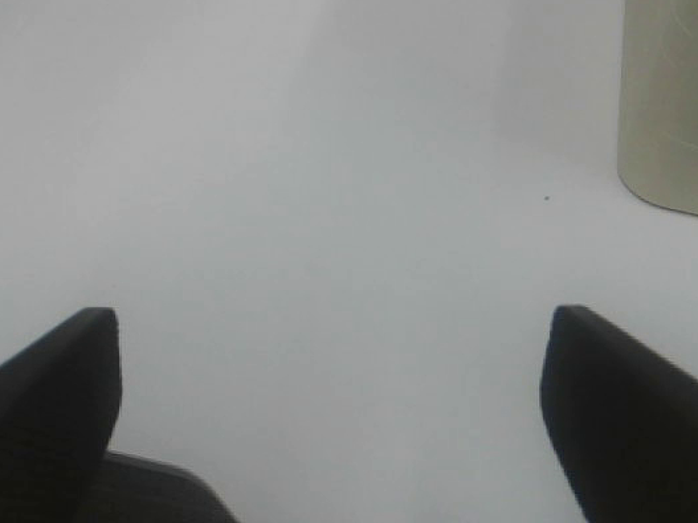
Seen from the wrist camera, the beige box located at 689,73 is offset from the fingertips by 0.20 metres to the right.
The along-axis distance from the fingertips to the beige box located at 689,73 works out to 0.26 metres.
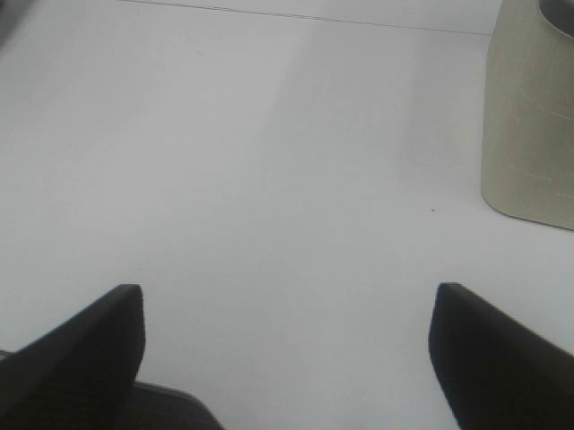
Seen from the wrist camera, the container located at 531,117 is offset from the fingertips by 0.20 metres to the right.
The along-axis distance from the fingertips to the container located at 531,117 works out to 0.26 metres.
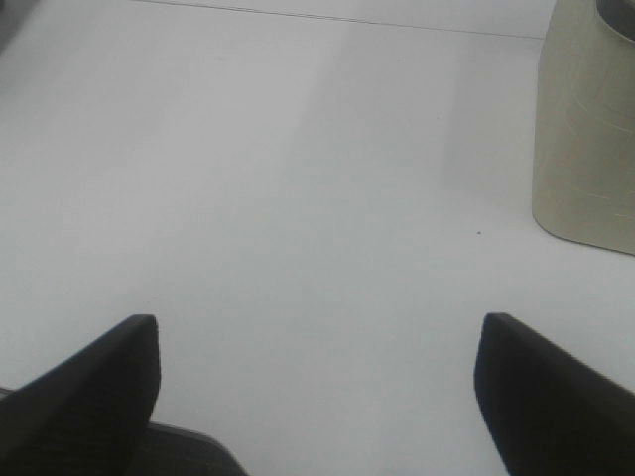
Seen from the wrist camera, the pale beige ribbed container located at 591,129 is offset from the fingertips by 0.20 metres to the right.
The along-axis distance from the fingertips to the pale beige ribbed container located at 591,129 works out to 0.25 metres.
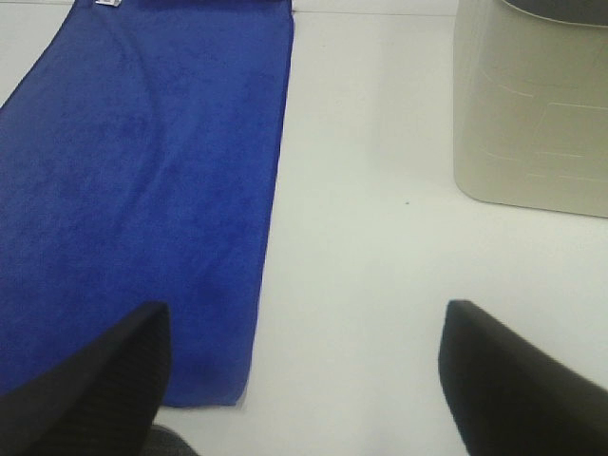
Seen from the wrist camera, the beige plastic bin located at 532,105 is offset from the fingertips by 0.18 metres to the right.
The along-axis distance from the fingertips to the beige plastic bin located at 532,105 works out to 0.26 metres.
